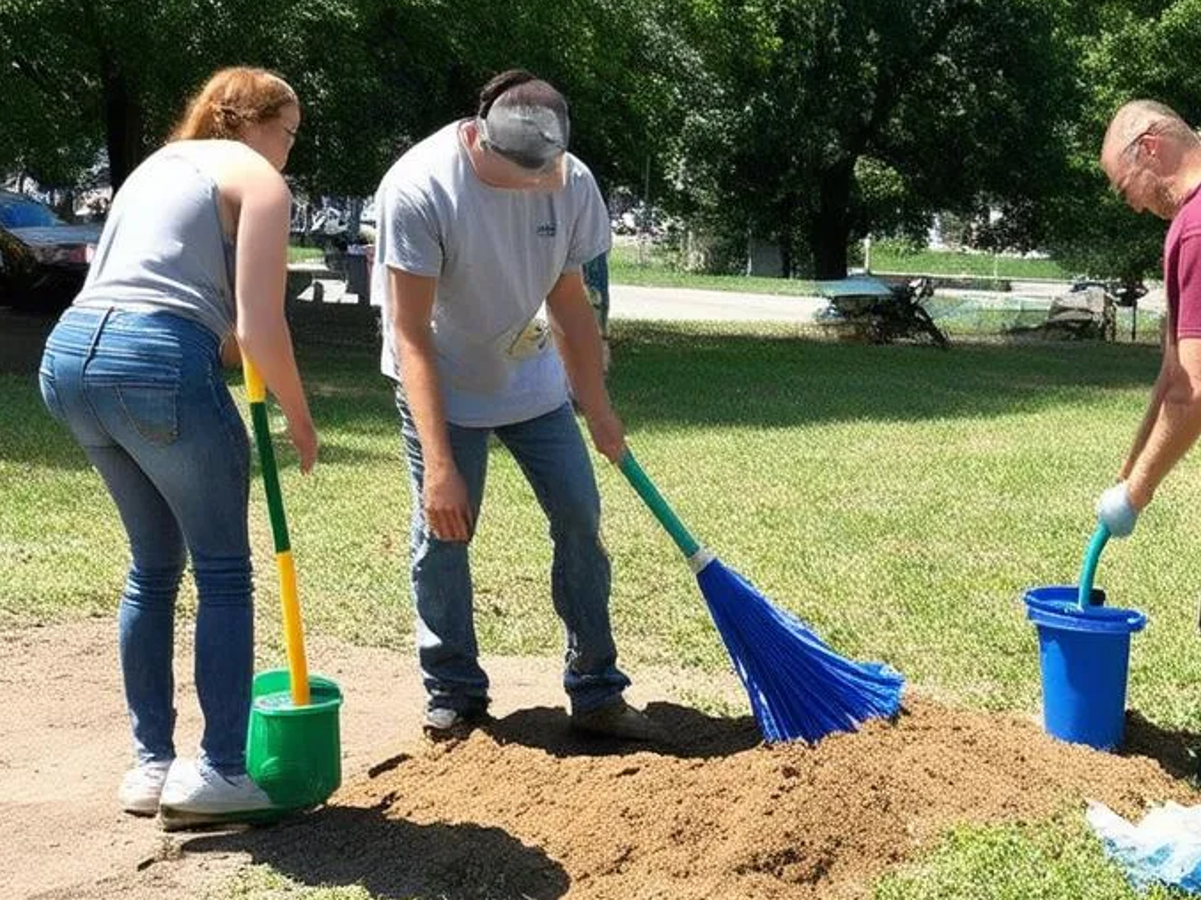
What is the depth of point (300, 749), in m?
4.188
